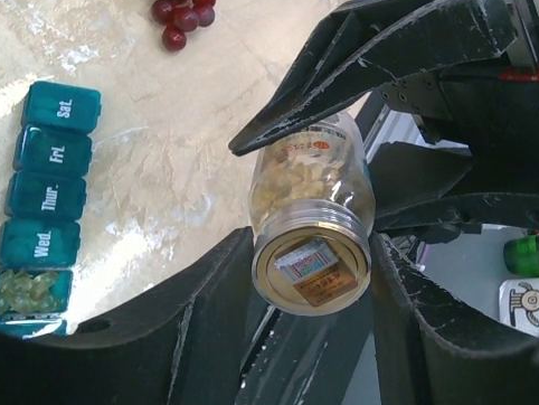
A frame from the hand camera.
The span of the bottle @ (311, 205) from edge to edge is 46 mm.
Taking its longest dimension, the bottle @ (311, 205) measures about 73 mm.
